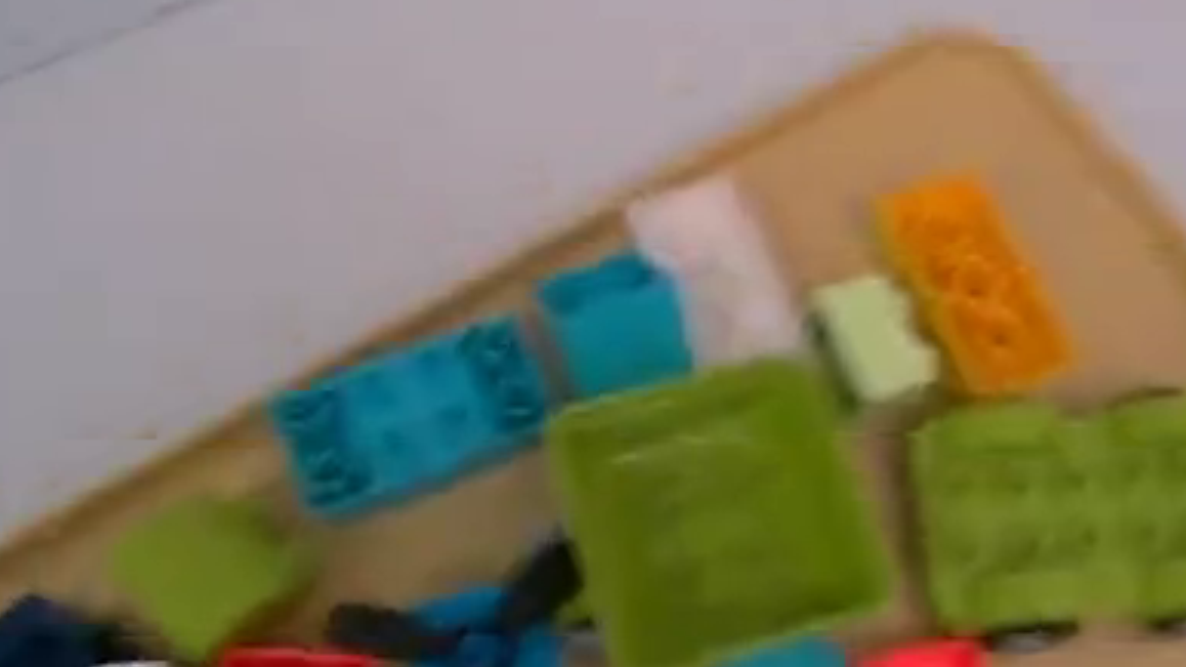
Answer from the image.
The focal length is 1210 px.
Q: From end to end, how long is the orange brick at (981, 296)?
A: 6.5 cm
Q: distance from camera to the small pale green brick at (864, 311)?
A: 31.2 cm
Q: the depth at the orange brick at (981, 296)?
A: 33.2 cm
